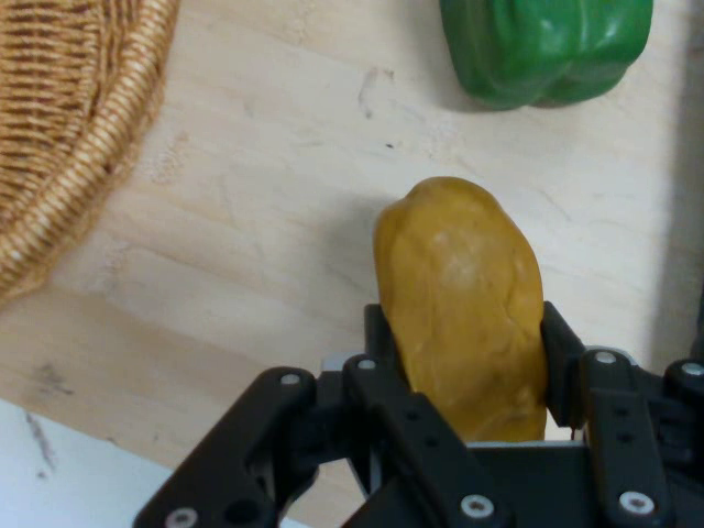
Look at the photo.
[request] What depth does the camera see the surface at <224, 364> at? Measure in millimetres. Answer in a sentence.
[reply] In camera coordinates, the surface at <224, 364> has a depth of 252 mm.
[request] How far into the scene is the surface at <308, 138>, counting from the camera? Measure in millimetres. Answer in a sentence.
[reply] The z-distance from the camera to the surface at <308, 138> is 263 mm.
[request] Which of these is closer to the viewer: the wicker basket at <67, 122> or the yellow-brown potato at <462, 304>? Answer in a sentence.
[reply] Looking at the wicker basket at <67, 122> and the yellow-brown potato at <462, 304>, the camera sits closer to the yellow-brown potato.
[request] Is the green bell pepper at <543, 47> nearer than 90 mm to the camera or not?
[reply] no
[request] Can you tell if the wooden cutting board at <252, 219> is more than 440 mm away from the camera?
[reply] no
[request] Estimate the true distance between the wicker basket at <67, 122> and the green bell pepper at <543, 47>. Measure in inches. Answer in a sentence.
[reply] The distance separating the wicker basket at <67, 122> and the green bell pepper at <543, 47> is roughly 6.8 in.
